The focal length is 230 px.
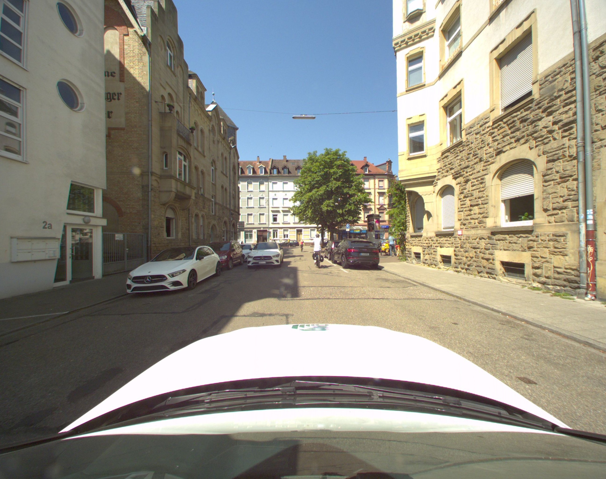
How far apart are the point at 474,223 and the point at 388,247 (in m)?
10.4

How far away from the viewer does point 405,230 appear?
47.2 feet

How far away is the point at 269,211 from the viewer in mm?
50377

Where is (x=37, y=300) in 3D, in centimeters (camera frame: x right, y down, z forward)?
(-746, 169, 627)

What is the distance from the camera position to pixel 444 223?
35.5ft

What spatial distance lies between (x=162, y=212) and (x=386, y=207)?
46467mm

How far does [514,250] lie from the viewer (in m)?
7.06

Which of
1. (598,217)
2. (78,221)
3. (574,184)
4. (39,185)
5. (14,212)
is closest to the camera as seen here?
(598,217)

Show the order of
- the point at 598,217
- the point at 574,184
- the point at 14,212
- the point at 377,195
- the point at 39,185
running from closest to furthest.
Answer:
the point at 598,217 → the point at 574,184 → the point at 14,212 → the point at 39,185 → the point at 377,195

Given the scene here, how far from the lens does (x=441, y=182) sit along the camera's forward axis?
421 inches

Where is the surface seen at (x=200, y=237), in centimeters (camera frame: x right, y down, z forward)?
(-914, -1, 1931)

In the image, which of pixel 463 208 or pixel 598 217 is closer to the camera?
pixel 598 217

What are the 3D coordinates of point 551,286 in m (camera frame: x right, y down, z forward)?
(6.57, 1.27, 6.10)

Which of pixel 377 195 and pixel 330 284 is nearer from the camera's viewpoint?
pixel 330 284

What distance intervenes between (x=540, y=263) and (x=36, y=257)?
1486 centimetres

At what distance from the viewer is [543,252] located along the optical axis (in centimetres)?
623

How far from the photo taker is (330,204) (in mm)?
21091

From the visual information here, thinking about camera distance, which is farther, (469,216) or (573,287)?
(469,216)

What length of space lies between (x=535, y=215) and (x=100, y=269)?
1557 cm

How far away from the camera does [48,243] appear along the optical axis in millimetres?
7345

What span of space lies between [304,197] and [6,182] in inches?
735

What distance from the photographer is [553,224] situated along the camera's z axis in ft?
19.7

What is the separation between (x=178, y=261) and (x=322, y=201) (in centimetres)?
1692
